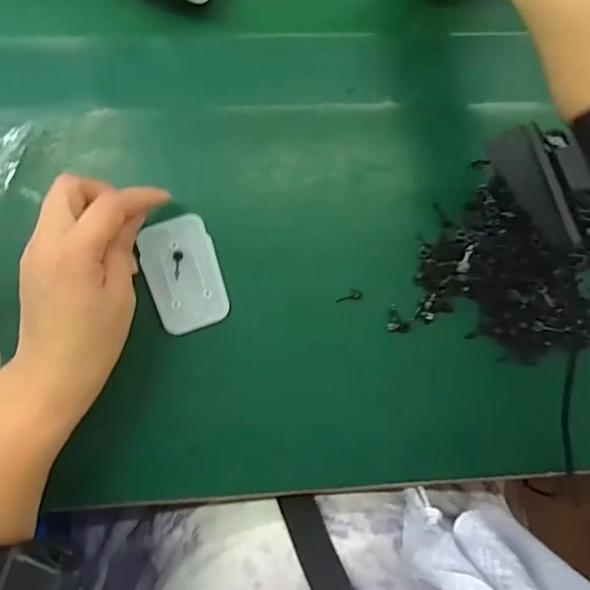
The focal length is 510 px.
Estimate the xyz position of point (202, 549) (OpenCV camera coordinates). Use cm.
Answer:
(-6.2, 16.1, 34.7)

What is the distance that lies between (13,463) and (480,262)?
295mm

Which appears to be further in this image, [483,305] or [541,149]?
[483,305]

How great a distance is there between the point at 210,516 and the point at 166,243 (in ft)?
0.623

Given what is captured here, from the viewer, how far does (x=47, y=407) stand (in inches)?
9.78

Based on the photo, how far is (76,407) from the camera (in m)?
0.262

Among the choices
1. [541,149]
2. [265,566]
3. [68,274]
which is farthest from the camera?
[265,566]

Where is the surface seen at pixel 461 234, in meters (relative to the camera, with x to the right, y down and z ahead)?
(0.108, -0.043, 0.344)

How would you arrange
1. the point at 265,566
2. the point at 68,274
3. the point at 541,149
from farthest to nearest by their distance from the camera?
1. the point at 265,566
2. the point at 541,149
3. the point at 68,274

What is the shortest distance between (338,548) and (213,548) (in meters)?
0.079

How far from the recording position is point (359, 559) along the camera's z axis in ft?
1.089

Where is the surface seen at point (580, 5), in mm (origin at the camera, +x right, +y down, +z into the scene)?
(131, -136, 232)

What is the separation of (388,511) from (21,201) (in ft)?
1.019

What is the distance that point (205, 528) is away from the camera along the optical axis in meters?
0.358

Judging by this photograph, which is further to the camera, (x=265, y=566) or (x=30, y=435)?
(x=265, y=566)

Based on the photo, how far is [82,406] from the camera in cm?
26.5

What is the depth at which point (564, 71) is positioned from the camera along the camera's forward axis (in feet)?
0.819

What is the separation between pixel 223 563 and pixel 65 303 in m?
0.196

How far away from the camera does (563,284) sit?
351 millimetres

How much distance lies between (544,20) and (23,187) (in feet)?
1.012

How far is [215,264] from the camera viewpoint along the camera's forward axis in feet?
1.053

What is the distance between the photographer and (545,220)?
0.284 metres
